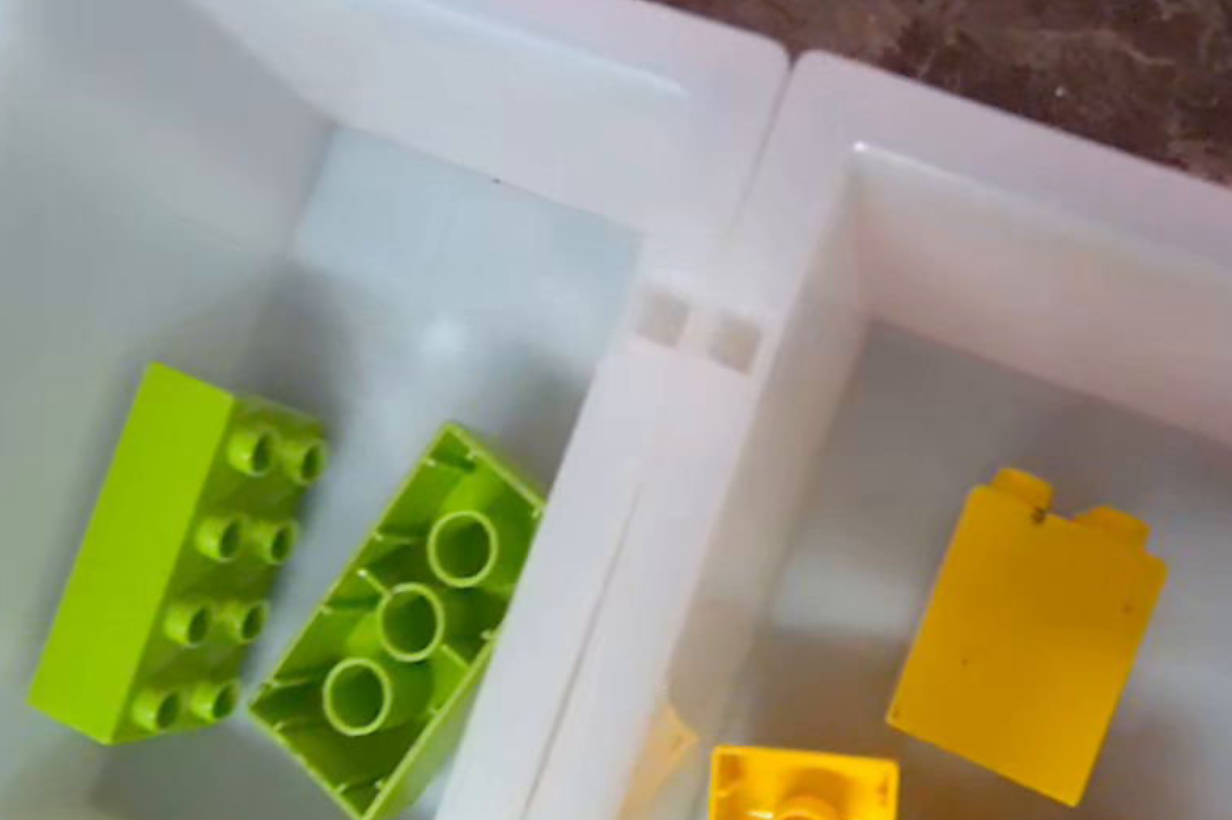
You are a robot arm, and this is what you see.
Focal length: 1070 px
1. Set the gripper width for the yellow brick seen at (1048, 590): how wide is it? Give it in cm. Reply in plain English.
Looks like 3.2 cm.
2. What length does the studs-up green brick seen at (189, 537) have? Give it in cm. Reply in plain English.
6.2 cm end to end.
3. Of the studs-up green brick seen at (189, 537) and the yellow brick seen at (1048, 590), which sits deeper in the scene? Reply in plain English.
The studs-up green brick is the more distant one.
